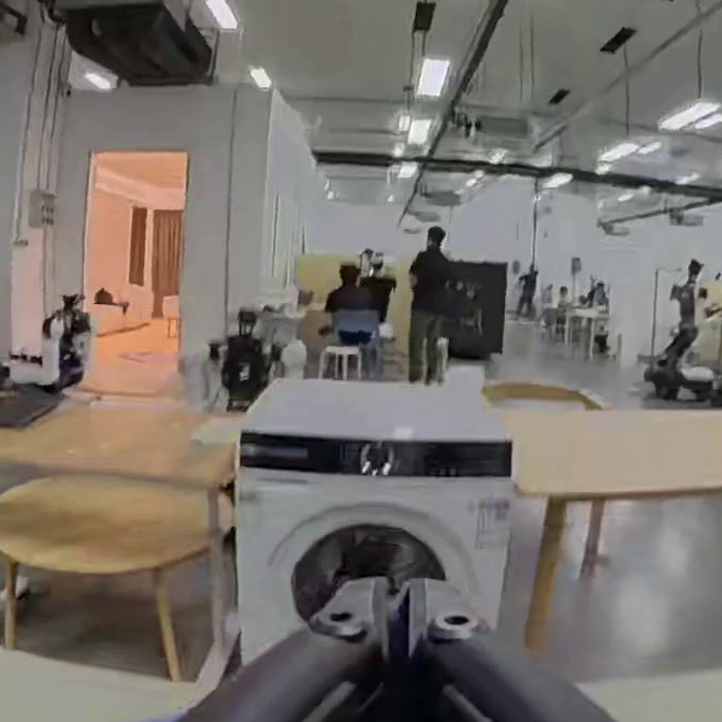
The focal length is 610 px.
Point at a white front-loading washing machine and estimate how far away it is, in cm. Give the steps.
Position in the image: (354, 477)
Edge pixels: (235, 520), (508, 513)
Span in pixels = √((508 − 235)² + (520 − 513)²) = 273 px
True span ≈ 57.9 cm
Depth = focal length × true span / span in pixels = 610 × 57.9 / 273 = 129.4 cm
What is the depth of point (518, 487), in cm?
125.4
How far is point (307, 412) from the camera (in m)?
1.385
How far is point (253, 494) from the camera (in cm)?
121.8
